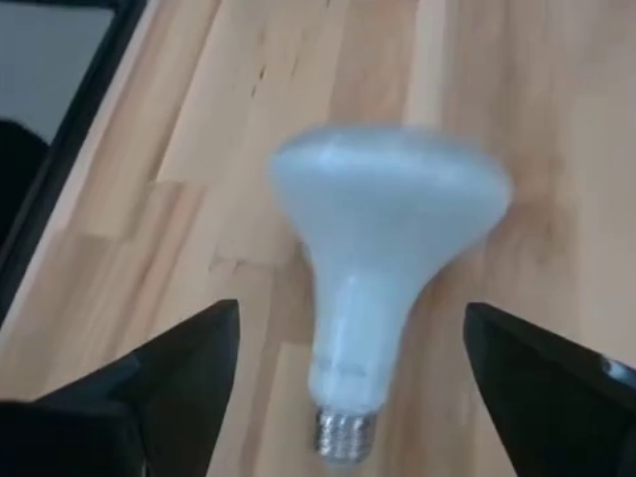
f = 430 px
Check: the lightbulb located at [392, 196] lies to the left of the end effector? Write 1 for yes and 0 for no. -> 0
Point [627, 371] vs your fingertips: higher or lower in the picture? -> lower
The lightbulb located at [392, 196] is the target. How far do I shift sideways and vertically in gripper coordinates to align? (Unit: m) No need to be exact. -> right: 0.01, then up: 0.02
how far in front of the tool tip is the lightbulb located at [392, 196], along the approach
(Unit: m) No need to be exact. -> 0.03
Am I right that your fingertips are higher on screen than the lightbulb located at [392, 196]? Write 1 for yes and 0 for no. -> 0
